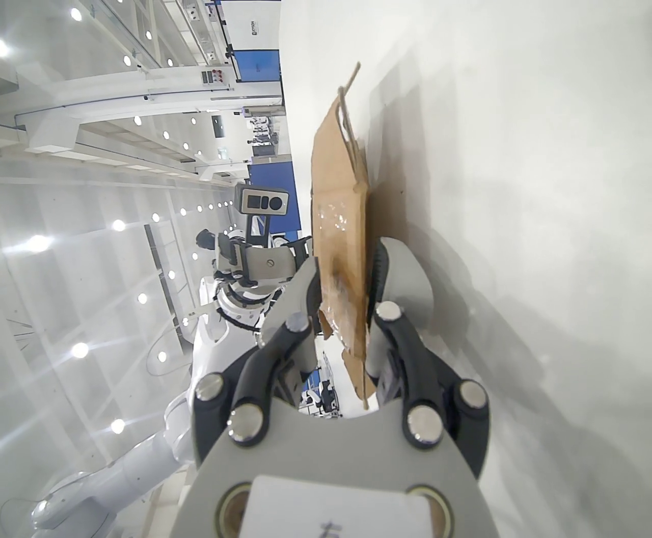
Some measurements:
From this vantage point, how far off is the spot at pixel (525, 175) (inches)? 2.7 inches or so.
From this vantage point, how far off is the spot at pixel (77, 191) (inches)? 143.8 inches or so.
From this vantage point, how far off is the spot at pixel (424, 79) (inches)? 4.1 inches or so.
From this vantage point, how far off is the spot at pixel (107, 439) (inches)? 133.4 inches or so.
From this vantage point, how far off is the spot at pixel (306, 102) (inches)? 13.9 inches or so.
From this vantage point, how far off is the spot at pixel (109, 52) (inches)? 151.9 inches or so.
